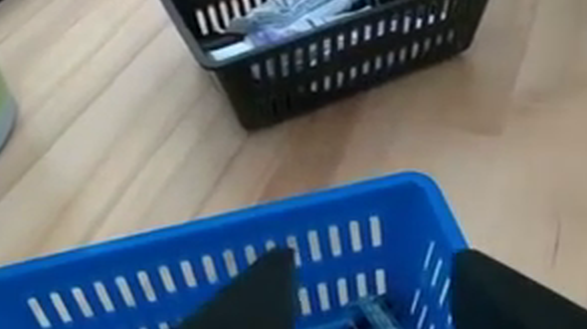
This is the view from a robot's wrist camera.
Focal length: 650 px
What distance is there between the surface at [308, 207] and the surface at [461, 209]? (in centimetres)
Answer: Just about 9.1 cm.
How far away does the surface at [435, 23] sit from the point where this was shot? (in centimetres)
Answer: The depth is 31.5 cm.
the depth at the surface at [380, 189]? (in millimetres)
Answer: 208 mm, roughly.
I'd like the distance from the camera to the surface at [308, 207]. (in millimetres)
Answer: That's 208 mm.
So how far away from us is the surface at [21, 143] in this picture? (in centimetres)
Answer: I'd say 33.7 cm.
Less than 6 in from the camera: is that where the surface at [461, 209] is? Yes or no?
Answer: no
